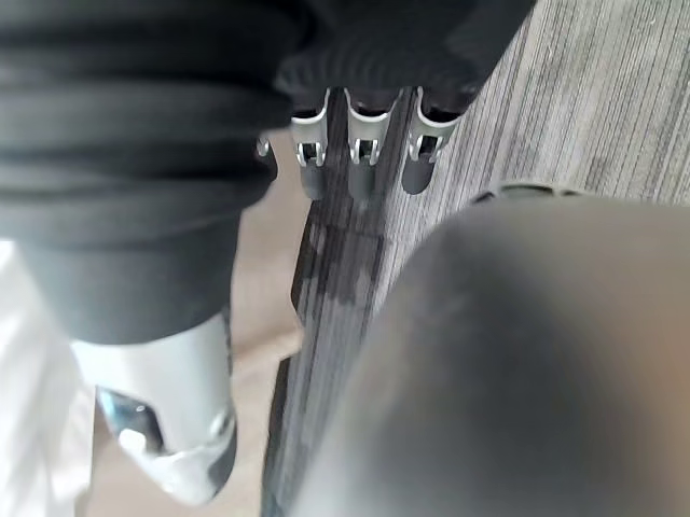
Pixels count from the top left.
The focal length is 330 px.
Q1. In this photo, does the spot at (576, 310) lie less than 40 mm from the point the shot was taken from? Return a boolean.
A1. false

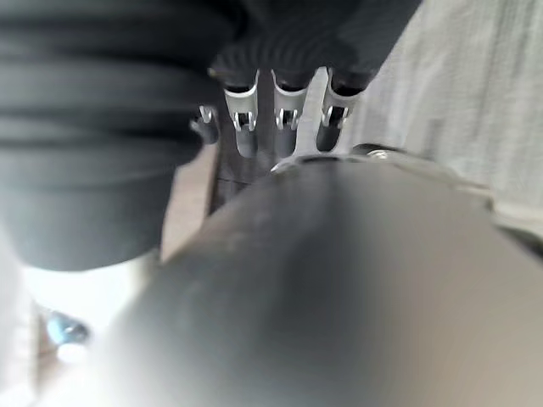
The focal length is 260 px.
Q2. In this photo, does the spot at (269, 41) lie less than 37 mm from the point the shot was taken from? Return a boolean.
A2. false

